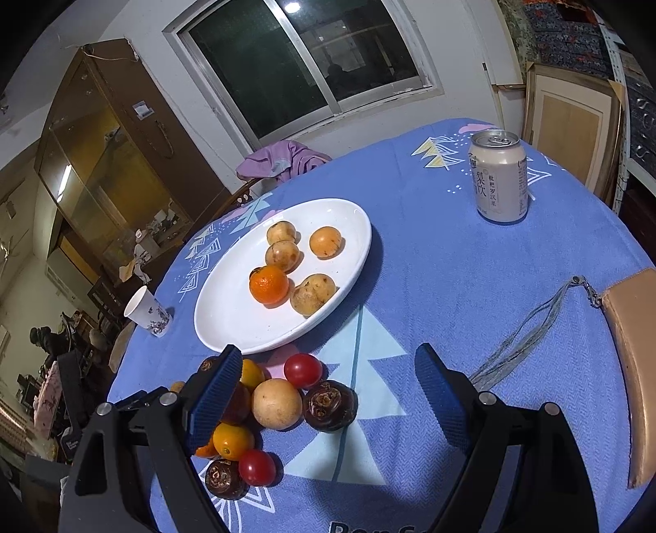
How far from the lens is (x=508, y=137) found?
17.5cm

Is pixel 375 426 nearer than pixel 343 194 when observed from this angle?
Yes

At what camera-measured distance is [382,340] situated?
0.684 feet

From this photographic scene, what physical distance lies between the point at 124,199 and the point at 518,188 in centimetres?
193.6

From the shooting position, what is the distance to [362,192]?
1.291 ft

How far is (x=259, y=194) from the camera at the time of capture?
1.415 m

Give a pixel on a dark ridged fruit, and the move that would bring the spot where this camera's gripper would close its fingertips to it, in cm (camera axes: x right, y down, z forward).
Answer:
(329,405), offset (-0.1, 5.5, 3.8)

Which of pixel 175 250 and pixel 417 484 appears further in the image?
pixel 175 250

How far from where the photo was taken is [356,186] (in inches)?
16.44

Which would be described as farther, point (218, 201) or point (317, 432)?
point (218, 201)

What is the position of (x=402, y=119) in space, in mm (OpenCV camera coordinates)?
(379, -829, 1078)

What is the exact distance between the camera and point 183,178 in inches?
43.96

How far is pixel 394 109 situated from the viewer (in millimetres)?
1053

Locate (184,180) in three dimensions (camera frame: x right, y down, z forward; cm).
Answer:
(-78.1, -53.6, 112.4)

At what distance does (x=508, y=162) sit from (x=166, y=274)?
757 mm

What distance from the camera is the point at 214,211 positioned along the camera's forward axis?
129.4 centimetres

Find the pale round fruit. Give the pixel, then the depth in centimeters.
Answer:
(277, 404), 17.8 centimeters

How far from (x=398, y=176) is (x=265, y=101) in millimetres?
1289

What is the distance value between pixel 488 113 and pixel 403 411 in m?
1.500

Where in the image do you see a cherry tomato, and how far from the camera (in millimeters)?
(302, 370), 195 millimeters
